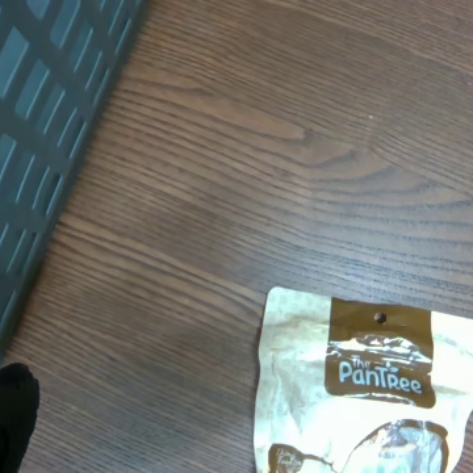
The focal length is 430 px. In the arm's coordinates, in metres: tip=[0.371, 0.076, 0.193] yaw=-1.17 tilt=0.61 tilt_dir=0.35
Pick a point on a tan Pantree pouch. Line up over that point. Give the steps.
Tan Pantree pouch: pixel (376, 381)
Where the gripper would land: (242, 330)
Offset right in the picture ~ 0.087 m
Offset up in the picture ~ -0.031 m
Picture right, in the arm's axes = (cos(yaw), sin(yaw)) = (cos(-1.17), sin(-1.17)) = (0.390, -0.921)
Picture up, in the arm's axes = (-sin(yaw), cos(yaw)) = (0.921, 0.390)
Move = offset right * picture right + offset up * picture up = 0.087 * (0.390, -0.921) + (-0.031) * (0.921, 0.390) = (0.005, -0.092) m
Target = tip + move = (0.371, 0.076) + (0.005, -0.092) = (0.376, -0.016) m
Distance to move = sqrt(0.005**2 + (-0.092)**2) = 0.092 m
Lined up already (within 0.02 m)? 0.092 >= 0.02, so no
